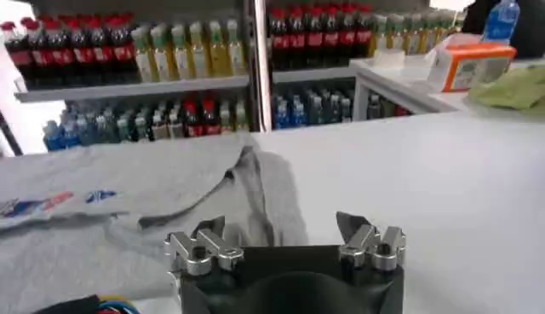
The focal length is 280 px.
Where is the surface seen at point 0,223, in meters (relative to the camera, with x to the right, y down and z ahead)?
(-0.286, 0.064, 0.290)

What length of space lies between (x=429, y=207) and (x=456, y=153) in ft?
0.490

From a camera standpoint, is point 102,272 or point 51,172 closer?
point 102,272

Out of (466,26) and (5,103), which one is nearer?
(466,26)

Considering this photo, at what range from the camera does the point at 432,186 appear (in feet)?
1.069

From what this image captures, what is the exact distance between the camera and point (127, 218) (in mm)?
294

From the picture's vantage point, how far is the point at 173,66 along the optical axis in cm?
113.3

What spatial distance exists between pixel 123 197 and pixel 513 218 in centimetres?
41.5

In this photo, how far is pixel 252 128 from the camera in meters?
1.290

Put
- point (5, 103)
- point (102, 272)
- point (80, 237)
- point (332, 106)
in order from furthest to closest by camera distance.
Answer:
point (5, 103) → point (332, 106) → point (80, 237) → point (102, 272)

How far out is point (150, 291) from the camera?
21.7cm

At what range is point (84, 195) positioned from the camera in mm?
332

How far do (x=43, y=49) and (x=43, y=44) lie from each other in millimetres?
15

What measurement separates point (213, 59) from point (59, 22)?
1.910 feet

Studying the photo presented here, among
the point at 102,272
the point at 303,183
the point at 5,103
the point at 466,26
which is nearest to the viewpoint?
the point at 102,272

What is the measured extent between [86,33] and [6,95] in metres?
1.107

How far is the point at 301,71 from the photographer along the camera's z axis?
1.184m

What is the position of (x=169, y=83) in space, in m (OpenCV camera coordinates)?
(-0.424, -0.316, 1.123)

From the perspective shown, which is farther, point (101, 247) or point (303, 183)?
point (303, 183)

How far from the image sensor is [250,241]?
0.261m

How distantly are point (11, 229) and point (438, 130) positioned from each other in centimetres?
57.6

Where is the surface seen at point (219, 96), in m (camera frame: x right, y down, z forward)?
(-0.275, -0.318, 1.371)

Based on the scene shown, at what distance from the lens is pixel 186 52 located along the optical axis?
1109 mm
